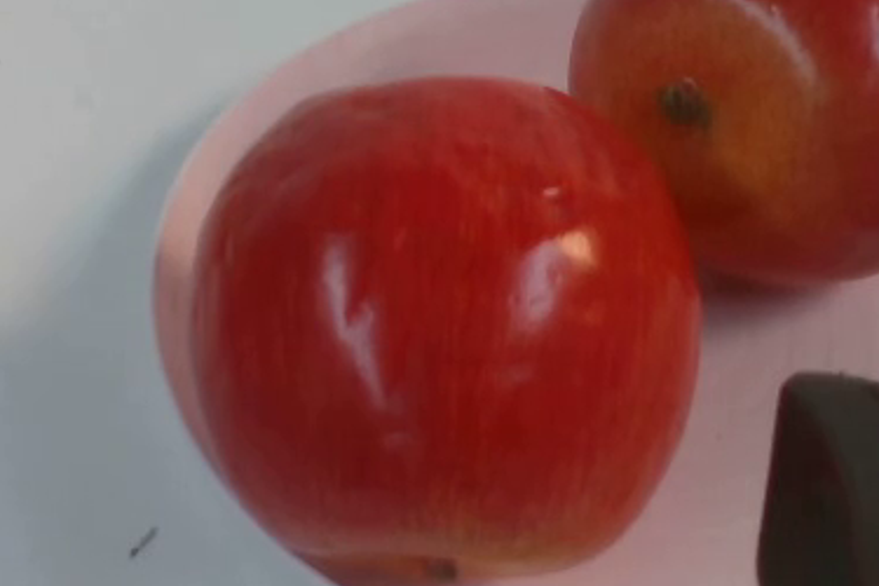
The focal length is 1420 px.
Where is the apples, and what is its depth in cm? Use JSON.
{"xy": [446, 315], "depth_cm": 19.1}
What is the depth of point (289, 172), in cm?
20.6
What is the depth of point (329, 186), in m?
0.199
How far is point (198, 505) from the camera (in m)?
0.256
